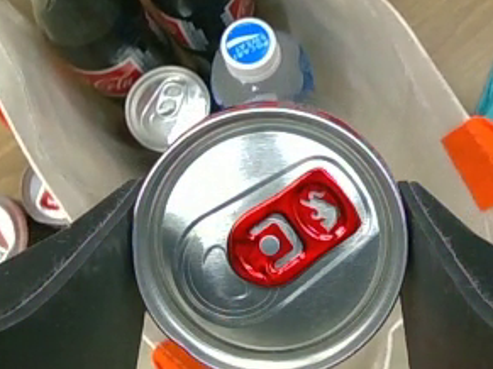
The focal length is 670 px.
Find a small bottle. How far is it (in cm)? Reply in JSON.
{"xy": [260, 66], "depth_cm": 35.5}
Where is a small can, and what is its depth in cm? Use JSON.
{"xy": [170, 97], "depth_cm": 41.5}
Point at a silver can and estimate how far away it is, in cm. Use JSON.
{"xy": [271, 214], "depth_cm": 12.0}
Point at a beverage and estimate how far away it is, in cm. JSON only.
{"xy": [94, 21], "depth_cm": 36.9}
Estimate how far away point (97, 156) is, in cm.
40.0
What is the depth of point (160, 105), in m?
0.41
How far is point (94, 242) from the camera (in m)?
0.10
